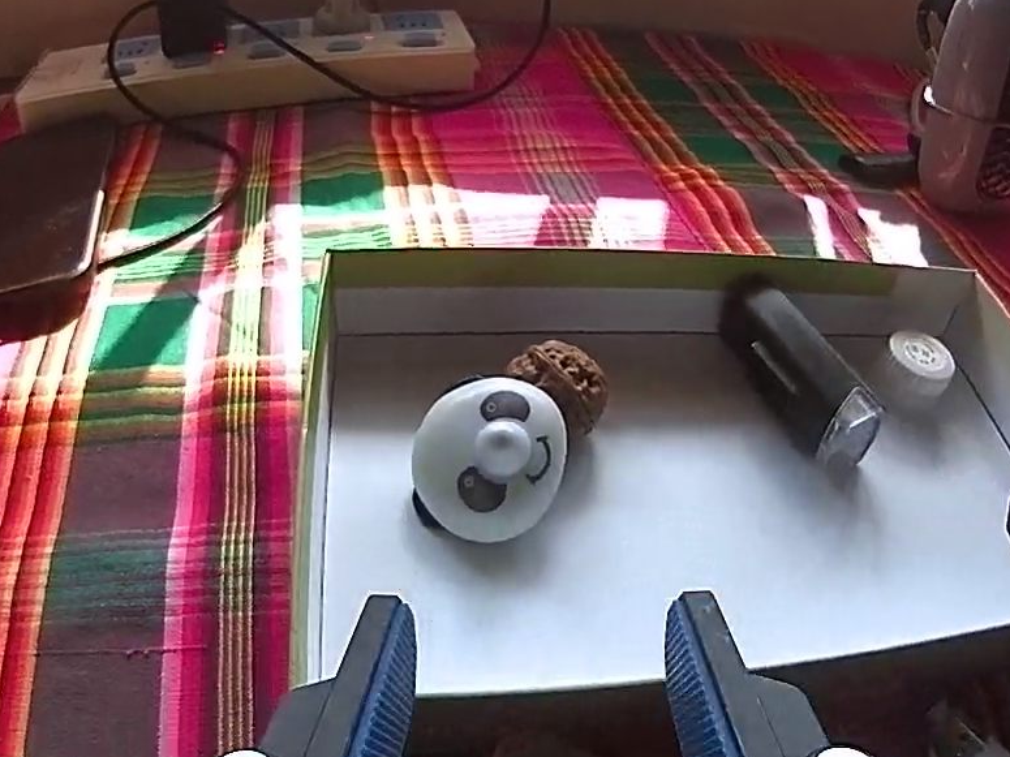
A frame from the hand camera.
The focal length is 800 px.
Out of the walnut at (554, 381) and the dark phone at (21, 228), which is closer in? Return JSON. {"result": "walnut"}
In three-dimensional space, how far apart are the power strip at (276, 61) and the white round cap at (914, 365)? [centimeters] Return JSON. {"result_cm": 33.5}
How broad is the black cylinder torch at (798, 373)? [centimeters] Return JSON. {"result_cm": 2.7}
